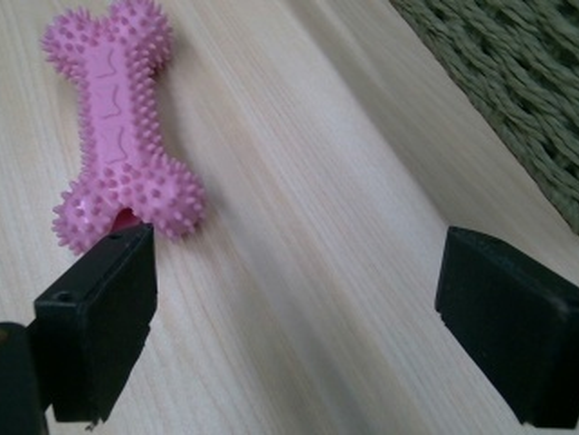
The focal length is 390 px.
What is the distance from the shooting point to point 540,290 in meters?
0.070

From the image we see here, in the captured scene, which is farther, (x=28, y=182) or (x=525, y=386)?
(x=28, y=182)

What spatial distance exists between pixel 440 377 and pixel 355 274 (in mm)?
47

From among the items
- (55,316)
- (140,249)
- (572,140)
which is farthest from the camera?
(572,140)

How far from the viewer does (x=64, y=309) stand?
60mm

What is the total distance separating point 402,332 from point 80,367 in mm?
118

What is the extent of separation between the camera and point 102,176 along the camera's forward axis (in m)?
0.144

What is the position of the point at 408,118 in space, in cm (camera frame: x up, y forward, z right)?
(4.3, 17.8, 5.2)

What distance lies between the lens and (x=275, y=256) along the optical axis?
161 mm

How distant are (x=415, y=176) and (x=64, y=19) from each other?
16.8 cm

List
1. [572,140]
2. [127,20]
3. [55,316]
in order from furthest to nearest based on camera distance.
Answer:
[127,20] > [572,140] > [55,316]

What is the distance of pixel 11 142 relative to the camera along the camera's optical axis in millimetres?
182

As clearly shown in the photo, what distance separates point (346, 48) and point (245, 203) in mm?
91

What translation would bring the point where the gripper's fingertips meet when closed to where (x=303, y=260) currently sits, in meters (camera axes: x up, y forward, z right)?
(-0.011, 0.047, 0.005)

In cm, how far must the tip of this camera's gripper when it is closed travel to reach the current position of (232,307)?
5.6

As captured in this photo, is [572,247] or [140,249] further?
[572,247]

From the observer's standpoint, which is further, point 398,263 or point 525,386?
point 398,263

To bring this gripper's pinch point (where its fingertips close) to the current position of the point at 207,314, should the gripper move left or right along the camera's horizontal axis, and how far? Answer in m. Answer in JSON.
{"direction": "left", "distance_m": 0.032}

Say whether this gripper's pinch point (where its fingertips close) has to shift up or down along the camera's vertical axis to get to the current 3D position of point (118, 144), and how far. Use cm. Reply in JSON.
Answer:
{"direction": "up", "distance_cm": 3.5}

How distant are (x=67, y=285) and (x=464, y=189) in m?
0.151

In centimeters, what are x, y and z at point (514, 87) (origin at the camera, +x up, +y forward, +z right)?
(4.9, 15.4, 8.4)

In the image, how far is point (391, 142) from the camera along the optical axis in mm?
174

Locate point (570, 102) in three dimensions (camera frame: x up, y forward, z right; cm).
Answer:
(3.8, 13.6, 9.2)

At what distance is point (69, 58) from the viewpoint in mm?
164

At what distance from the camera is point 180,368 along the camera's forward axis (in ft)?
0.485

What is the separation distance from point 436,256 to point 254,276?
0.072 metres

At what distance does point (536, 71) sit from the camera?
143mm
